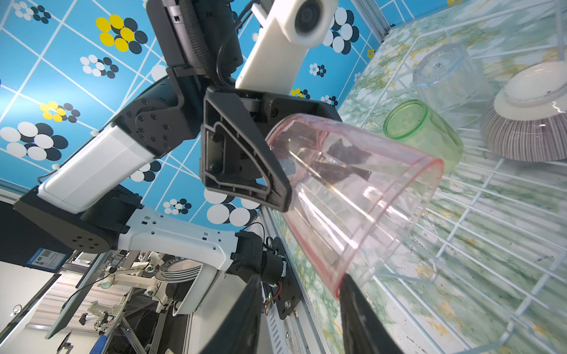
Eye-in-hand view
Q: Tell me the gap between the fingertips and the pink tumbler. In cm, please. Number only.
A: 6.2
